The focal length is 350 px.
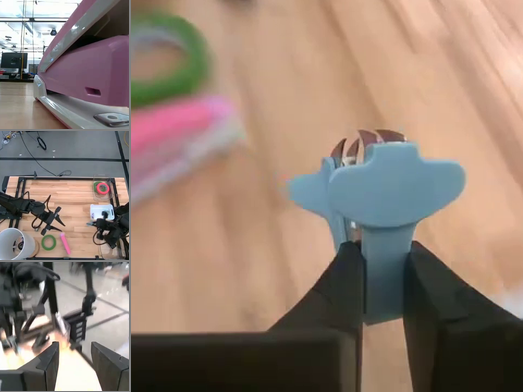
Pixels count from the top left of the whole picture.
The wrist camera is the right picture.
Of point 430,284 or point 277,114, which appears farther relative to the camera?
point 277,114

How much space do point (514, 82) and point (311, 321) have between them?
1.483 ft

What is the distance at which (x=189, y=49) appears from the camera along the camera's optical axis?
395mm

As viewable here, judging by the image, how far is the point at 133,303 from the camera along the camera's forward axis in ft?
0.995

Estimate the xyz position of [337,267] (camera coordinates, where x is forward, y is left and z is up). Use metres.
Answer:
(0.086, -0.003, -0.017)

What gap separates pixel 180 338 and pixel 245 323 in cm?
28.2

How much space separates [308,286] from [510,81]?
34.0 cm

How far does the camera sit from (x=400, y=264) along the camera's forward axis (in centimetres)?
9.4

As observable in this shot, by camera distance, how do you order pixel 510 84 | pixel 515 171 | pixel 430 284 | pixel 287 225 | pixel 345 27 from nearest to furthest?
pixel 430 284
pixel 287 225
pixel 515 171
pixel 510 84
pixel 345 27

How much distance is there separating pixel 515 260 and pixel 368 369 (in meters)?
0.170

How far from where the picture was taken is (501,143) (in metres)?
0.379

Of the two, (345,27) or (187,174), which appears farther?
(345,27)

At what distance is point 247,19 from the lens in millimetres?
447

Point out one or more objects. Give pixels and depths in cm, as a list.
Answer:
- blue staple remover (377, 191): 8.9 cm

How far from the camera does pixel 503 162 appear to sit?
1.211 feet

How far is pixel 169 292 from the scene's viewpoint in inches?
12.11

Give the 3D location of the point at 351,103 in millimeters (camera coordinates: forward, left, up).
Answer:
(395, -28, 103)

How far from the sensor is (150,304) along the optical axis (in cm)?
30.3
